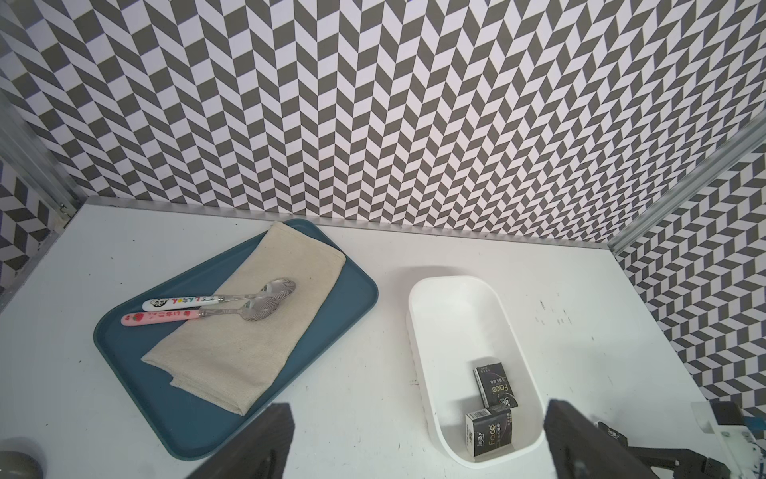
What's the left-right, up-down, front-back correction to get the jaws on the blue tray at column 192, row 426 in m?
0.240 m left / 0.229 m down / 0.129 m forward
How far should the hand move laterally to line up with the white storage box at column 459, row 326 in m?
0.114 m right
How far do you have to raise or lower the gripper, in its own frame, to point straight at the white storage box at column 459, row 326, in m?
0.244 m down
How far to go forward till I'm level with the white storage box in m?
0.305 m
